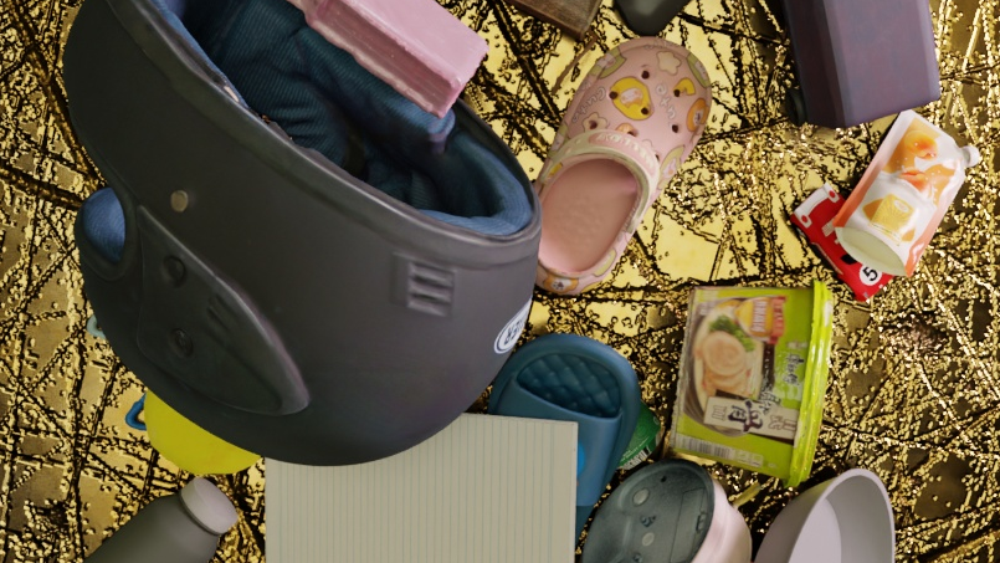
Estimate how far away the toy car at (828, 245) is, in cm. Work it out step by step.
Edge pixels: (808, 196), (881, 288)
True span across the line of sight ~ 8.7 cm
Span in the image = sqrt((881 - 808)**2 + (288 - 196)**2) = 117 px
Focal length ~ 1140 px
Depth = focal length * true span / span in the image = 1140 * 8.7 / 117 = 84.8 cm
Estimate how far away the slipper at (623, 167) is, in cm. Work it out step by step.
Edge pixels: (690, 51), (536, 284)
True span across the line of sight ~ 19.5 cm
Span in the image = sqrt((690 - 536)**2 + (284 - 51)**2) = 279 px
Depth = focal length * true span / span in the image = 1140 * 19.5 / 279 = 79.7 cm
